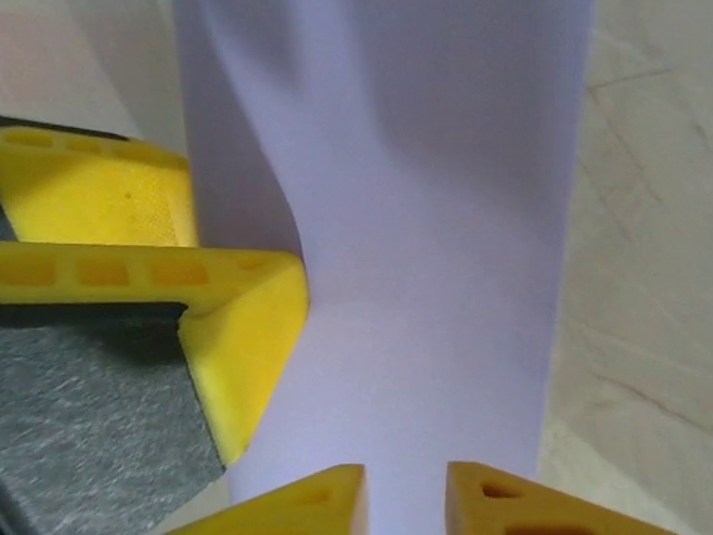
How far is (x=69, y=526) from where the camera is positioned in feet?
0.320

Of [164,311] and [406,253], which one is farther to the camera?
[406,253]

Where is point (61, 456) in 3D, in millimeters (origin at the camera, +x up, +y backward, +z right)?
(-29, -92, -45)

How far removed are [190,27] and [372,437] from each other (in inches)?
4.54

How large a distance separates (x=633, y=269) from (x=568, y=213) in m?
0.013

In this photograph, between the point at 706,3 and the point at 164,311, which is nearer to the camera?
the point at 706,3

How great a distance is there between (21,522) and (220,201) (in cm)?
9.0

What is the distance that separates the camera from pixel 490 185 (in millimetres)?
97

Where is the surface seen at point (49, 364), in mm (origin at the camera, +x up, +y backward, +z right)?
(-14, -85, -43)

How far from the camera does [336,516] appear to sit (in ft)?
0.239

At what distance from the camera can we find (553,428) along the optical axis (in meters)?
0.099

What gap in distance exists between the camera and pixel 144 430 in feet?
0.317

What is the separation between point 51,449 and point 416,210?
0.238 feet

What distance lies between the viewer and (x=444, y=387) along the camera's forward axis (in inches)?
4.62

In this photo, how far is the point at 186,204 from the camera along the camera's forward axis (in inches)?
6.26

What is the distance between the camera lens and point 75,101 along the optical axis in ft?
0.780

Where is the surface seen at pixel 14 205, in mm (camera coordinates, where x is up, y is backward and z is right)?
(14, -142, -80)

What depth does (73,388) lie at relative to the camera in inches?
3.46

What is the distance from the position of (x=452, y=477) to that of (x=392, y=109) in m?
0.066

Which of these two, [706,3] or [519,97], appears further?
[519,97]

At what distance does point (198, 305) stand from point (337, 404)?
63mm

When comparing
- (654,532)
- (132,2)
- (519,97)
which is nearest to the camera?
(654,532)

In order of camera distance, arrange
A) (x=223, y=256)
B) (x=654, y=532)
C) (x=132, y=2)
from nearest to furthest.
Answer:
(x=654, y=532)
(x=223, y=256)
(x=132, y=2)
